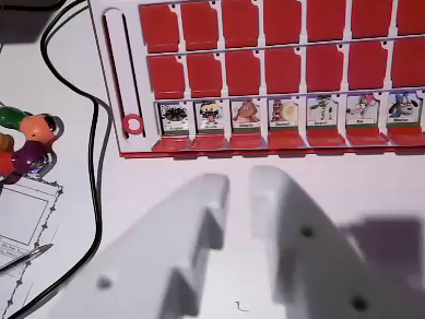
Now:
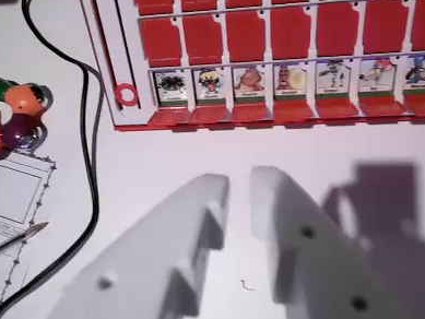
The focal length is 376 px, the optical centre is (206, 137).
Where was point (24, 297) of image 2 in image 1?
[25, 317]
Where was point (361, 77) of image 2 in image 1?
[347, 110]
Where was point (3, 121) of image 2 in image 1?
[16, 148]
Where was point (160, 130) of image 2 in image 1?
[162, 157]
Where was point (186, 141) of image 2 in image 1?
[187, 168]
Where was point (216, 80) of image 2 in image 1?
[216, 112]
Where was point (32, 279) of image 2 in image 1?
[33, 298]
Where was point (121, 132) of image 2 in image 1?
[126, 159]
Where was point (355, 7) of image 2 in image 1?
[340, 48]
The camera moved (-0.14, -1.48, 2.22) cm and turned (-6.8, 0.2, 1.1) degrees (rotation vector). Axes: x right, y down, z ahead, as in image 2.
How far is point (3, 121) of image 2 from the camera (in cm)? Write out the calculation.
Same point in image 1: (16, 148)
Lens distortion: small
With the camera's turn undone = (16, 148) rotated by (6.8, -0.2, -1.1) degrees = (14, 107)
Parallax in y = 107 - 121 = -14 px
Pixels from centre = 107 - 137 = -30 px
Depth = (focal length × move down - pixels from centre × move ahead) / parallax = (376 × (-1.48) - (-30) × 2.22) / (-14) = (-556.48 - (-66.6)) / (-14) = -489.88 / (-14) = 35.0 cm
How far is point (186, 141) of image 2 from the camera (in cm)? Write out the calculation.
Same point in image 1: (187, 168)
Lens distortion: small
With the camera's turn undone = (187, 168) rotated by (6.8, -0.2, -1.1) degrees = (186, 124)
Parallax in y = 124 - 141 = -17 px
Pixels from centre = 124 - 137 = -13 px
Depth = (focal length × move down - pixels from centre × move ahead) / parallax = (376 × (-1.48) - (-13) × 2.22) / (-17) = (-556.48 - (-28.86)) / (-17) = -527.62 / (-17) = 31.0 cm
